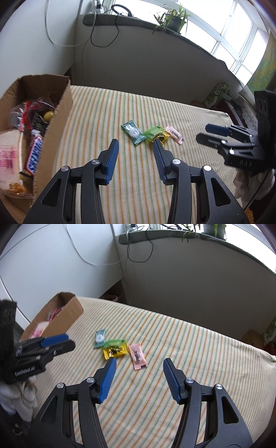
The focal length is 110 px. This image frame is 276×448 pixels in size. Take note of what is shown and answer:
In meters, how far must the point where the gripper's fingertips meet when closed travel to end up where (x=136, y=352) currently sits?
0.057

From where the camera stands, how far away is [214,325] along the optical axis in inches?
22.53

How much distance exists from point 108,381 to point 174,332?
15.9 cm

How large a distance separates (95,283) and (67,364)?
1.536ft

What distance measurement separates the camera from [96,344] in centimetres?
20.9

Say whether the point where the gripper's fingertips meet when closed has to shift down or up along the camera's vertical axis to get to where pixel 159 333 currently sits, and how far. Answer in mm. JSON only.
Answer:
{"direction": "up", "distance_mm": 35}

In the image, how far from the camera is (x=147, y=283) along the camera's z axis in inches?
24.15

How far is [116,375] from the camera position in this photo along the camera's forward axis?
17.0 cm

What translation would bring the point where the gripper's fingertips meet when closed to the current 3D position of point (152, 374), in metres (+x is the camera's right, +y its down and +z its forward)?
(0.021, 0.031, 0.034)

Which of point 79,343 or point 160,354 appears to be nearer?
point 160,354

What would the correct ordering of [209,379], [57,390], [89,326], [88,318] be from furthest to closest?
[88,318], [89,326], [209,379], [57,390]

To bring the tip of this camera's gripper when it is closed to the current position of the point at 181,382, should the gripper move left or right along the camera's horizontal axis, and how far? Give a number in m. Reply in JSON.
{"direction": "right", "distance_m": 0.033}

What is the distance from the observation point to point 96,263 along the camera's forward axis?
44.3cm

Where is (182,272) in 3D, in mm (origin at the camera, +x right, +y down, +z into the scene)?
(220, -309, 445)

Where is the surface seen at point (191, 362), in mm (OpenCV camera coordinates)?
(91, 50, 163)

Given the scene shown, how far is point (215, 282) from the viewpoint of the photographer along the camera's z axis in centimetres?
37.9

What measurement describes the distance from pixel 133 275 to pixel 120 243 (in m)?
0.231

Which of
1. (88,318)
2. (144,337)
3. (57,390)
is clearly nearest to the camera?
(57,390)

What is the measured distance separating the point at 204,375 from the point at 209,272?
1.569ft

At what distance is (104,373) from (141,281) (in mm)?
656

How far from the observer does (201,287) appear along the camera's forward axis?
452 mm

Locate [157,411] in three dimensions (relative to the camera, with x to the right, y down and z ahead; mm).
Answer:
(27, 118, 126)

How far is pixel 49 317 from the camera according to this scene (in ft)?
0.840

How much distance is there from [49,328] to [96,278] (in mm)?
416

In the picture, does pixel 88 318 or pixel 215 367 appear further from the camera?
pixel 88 318

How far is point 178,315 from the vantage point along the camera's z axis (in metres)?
0.689

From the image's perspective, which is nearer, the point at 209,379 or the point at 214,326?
the point at 209,379
